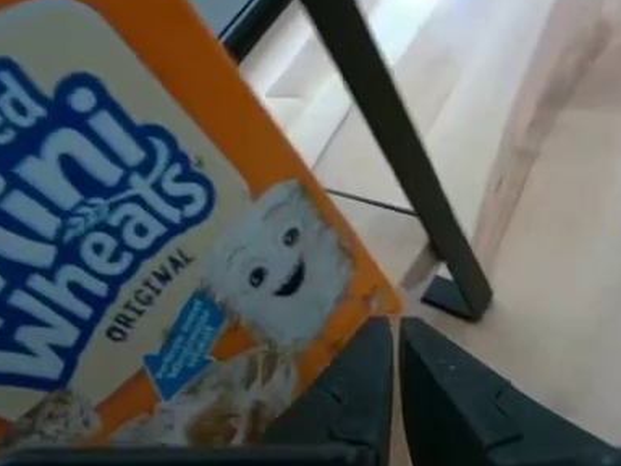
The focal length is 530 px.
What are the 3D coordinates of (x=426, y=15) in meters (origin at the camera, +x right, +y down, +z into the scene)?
(0.067, -0.125, 0.300)

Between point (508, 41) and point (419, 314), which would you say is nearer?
point (419, 314)

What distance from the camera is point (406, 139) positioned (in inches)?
4.75

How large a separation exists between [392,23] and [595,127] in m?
0.160

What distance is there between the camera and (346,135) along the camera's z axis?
267 mm

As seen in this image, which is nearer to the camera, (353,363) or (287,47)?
(353,363)

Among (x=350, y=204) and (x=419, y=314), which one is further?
(x=350, y=204)

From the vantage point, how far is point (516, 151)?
20.5cm

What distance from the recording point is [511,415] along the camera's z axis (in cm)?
6.3

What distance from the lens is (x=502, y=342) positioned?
160 millimetres

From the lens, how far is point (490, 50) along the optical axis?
0.826ft

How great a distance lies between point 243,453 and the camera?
0.036 m

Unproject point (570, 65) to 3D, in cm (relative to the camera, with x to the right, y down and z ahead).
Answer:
(11.2, -7.2, 21.9)

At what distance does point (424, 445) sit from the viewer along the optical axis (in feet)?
0.262

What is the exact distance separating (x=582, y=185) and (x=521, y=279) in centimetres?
4.3

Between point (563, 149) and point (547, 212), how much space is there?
0.031 meters

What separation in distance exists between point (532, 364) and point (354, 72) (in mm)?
102

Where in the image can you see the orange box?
(36,211)
